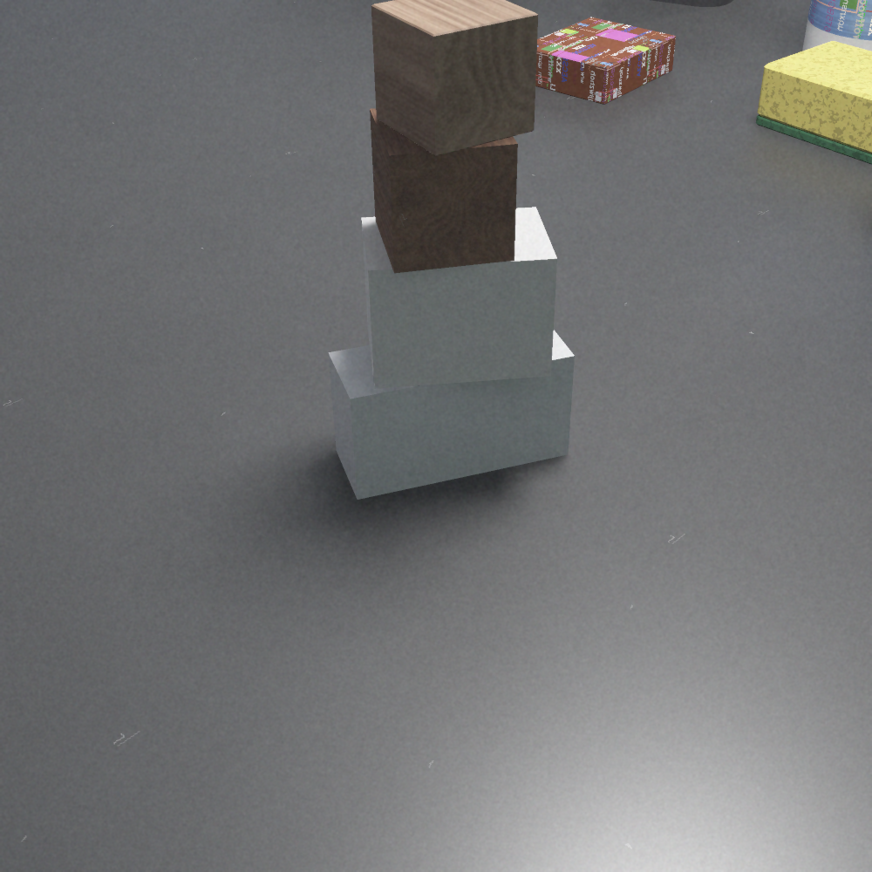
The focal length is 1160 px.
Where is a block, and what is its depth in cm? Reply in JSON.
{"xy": [462, 314], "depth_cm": 41.8}
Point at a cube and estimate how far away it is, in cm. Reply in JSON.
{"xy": [443, 201], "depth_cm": 39.0}
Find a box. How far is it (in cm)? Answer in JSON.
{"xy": [602, 59], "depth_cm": 79.7}
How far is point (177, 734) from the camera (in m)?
0.364
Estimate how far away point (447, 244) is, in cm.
40.0
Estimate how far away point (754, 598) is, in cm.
40.9
